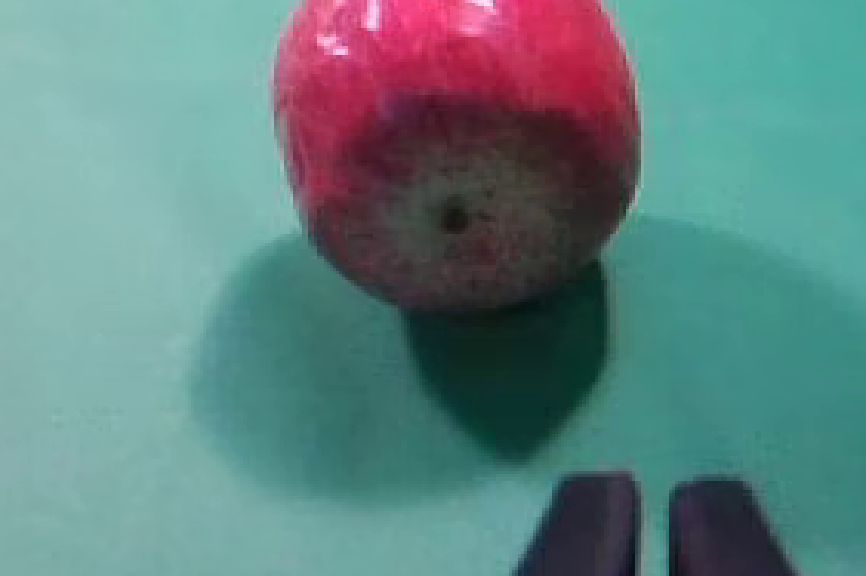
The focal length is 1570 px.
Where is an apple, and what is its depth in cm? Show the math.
Position in the image: (454, 93)
Opposite edges: (284, 160), (630, 74)
Apparent span = sqrt((630 - 284)^2 + (160 - 74)^2) = 357 px
Actual span ≈ 7.2 cm
Depth = focal length * actual span / apparent span = 1570 * 7.2 / 357 = 31.7 cm
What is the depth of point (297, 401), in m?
0.323
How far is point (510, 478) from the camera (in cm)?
30.9
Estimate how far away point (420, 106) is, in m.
0.297
